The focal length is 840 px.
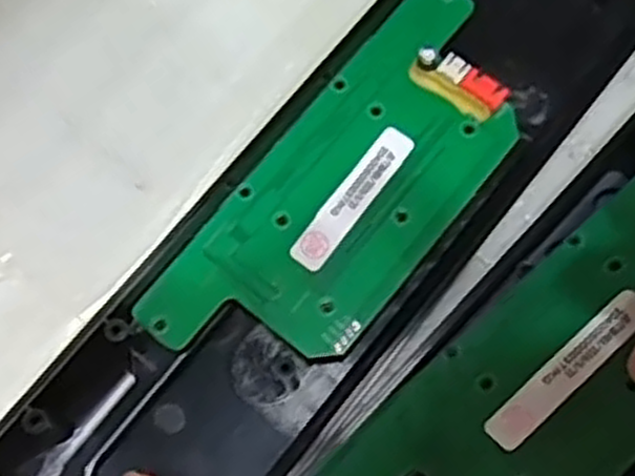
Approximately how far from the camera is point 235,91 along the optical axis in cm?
26.7

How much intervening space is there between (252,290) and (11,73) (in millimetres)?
114

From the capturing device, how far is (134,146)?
10.33 inches

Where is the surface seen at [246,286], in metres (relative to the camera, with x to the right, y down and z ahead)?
(-0.020, 0.014, 0.235)

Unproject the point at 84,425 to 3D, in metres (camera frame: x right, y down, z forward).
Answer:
(-0.064, 0.052, 0.230)

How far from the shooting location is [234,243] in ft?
0.78

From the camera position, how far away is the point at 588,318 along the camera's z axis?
0.20m

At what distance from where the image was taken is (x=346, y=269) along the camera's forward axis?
235mm

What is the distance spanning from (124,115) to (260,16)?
55 millimetres

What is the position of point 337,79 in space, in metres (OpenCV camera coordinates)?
(0.006, -0.048, 0.254)

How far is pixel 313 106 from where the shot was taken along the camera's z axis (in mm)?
252

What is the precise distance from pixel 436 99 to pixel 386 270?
5.5 centimetres

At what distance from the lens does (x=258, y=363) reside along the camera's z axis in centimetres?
23.5

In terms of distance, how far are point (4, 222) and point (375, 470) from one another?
13.7 centimetres

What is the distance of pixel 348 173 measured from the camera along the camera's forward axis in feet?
0.80

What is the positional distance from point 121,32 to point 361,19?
0.08 meters

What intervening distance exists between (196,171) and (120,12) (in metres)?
0.06

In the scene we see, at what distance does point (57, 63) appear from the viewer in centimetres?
27.4
